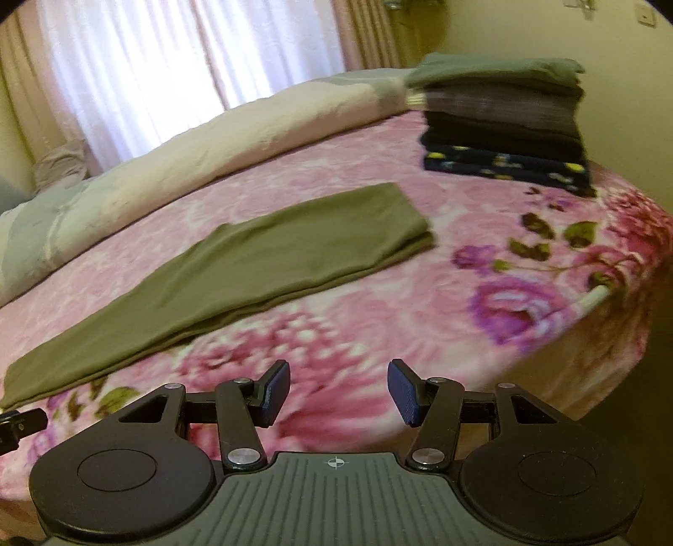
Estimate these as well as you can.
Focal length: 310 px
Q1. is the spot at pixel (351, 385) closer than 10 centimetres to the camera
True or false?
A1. False

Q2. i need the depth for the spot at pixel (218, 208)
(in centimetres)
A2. ~60.8 centimetres

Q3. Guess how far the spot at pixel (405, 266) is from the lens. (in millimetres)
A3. ~342 millimetres

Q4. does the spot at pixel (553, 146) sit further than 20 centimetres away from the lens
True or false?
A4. True

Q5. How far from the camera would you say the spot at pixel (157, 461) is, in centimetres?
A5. ~4.9 centimetres

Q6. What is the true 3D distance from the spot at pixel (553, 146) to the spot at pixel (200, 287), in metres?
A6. ~0.556 metres

